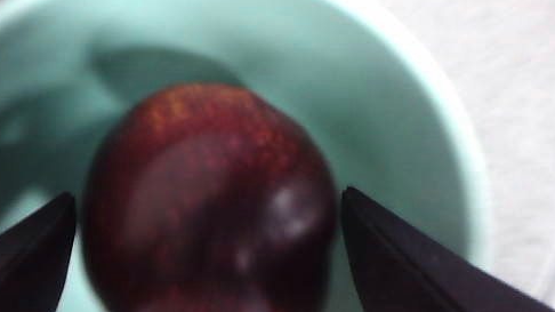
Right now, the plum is 27 mm from the gripper tips.
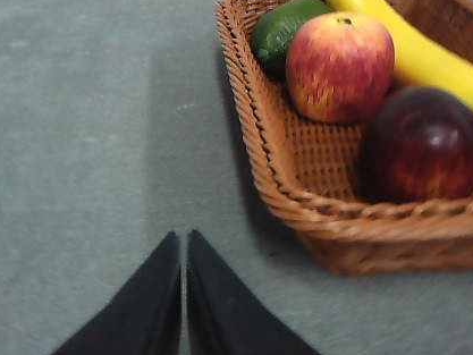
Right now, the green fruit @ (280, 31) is 284 mm from the gripper tips.
